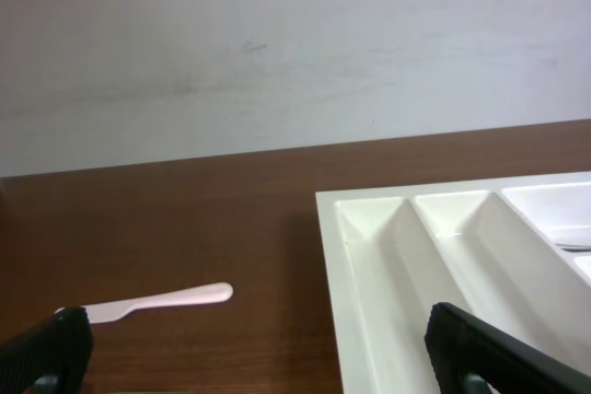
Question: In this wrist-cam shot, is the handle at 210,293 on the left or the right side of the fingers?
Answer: Left

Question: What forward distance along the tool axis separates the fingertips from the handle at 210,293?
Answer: About 0.188 metres

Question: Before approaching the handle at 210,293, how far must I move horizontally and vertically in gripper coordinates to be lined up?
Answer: 0.048 metres left and 0.154 metres down

